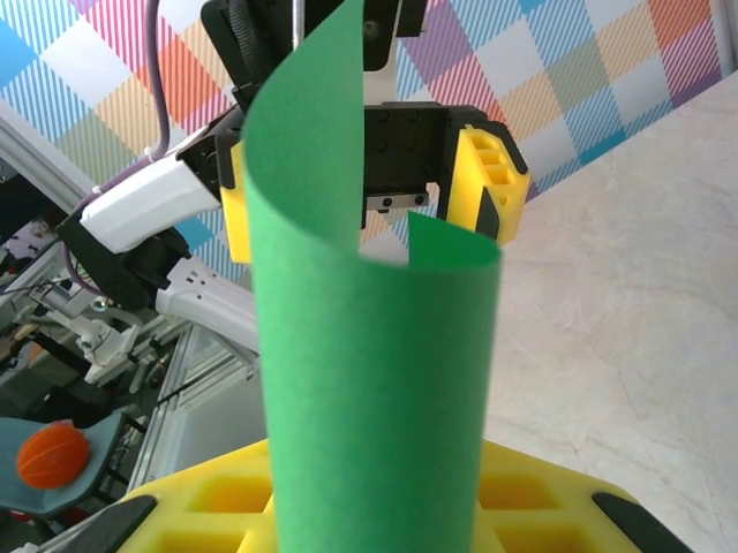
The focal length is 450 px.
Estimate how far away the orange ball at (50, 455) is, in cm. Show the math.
Actual span ≈ 23.4 cm
Edge pixels: (32, 436), (74, 479)
Span in the image = √((74 - 32)² + (479 - 436)²) = 60 px
Distance = focal length × actual span / span in the image = 450 × 23.4 / 60 = 175.5 cm
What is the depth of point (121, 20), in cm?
62.1
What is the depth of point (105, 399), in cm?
275.4
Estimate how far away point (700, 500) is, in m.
0.364
